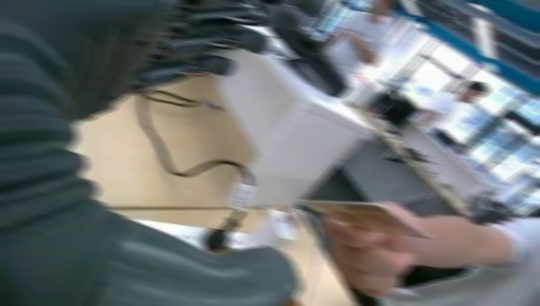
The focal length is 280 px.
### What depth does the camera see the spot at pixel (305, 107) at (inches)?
17.0 inches

